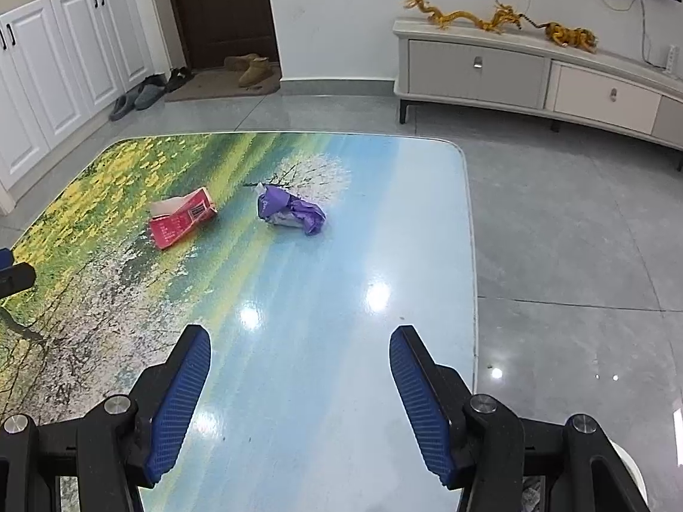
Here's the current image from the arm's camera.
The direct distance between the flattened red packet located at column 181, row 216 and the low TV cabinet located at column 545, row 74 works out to 146 cm.
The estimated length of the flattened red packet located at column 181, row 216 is 8 cm.
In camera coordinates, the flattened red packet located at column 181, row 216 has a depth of 37 cm.
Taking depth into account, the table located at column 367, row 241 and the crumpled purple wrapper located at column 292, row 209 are 8 cm apart.
